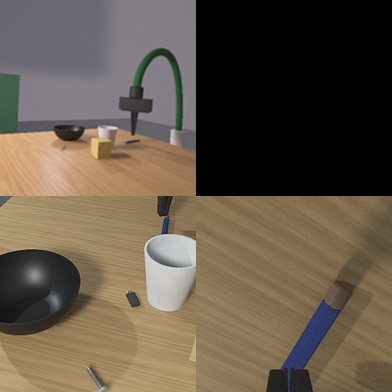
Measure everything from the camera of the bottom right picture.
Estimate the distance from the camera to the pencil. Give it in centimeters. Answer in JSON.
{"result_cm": 15.4}
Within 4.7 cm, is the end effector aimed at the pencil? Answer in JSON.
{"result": true}
